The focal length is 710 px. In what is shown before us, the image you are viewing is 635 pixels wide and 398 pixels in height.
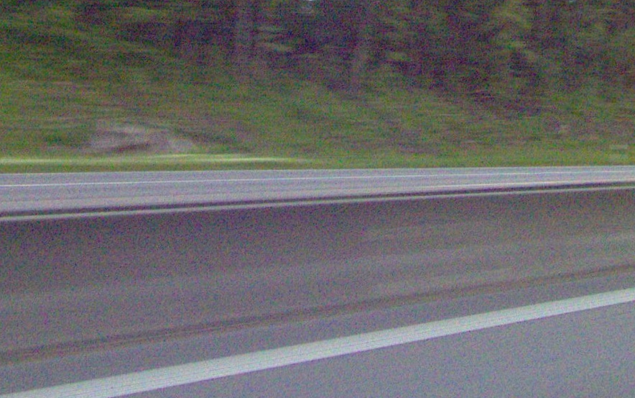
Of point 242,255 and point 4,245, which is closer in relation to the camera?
point 4,245

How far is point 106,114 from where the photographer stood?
48143 millimetres

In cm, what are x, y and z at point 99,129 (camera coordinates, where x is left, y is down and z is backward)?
(1409, -425, -4502)

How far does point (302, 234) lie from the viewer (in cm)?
555

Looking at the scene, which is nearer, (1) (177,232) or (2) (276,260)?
(1) (177,232)

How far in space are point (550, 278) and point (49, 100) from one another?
46779 mm

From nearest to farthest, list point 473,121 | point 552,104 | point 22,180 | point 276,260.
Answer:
point 276,260 → point 22,180 → point 473,121 → point 552,104

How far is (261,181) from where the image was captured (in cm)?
2009

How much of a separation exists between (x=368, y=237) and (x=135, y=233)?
6.52 ft

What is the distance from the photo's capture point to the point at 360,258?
5.86m

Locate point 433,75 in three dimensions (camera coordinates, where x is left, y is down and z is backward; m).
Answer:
(-12.51, -12.83, -76.17)

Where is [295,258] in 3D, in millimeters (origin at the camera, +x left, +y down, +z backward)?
(173, 435, -5535)

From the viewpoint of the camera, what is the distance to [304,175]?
877 inches

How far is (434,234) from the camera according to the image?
20.7ft

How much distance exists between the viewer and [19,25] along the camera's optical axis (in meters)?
50.5

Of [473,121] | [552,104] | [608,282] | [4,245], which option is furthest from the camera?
[552,104]

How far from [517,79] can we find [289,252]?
75.6 metres

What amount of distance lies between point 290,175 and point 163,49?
122 feet

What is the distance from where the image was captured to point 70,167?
2302 cm

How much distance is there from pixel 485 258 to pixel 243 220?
2480mm

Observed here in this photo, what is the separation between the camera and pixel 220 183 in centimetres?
1889

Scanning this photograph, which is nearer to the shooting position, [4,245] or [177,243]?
[4,245]

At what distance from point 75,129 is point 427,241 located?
41.5m
